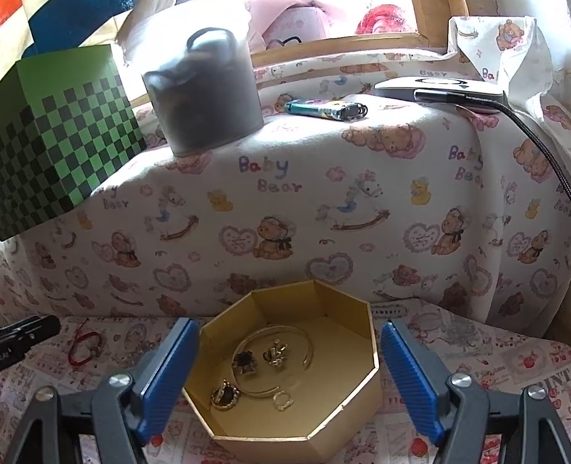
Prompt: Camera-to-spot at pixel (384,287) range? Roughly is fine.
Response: About 222 millimeters

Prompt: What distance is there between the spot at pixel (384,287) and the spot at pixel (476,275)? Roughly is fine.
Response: About 77 millimeters

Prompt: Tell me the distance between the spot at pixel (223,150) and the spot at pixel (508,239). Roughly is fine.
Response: About 225 millimeters

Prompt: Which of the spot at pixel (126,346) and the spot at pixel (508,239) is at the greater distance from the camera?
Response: The spot at pixel (126,346)

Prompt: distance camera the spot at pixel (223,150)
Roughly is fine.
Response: About 177 millimeters

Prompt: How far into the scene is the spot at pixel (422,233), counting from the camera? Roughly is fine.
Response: About 183 millimeters

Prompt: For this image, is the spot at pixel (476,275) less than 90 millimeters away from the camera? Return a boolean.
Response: False

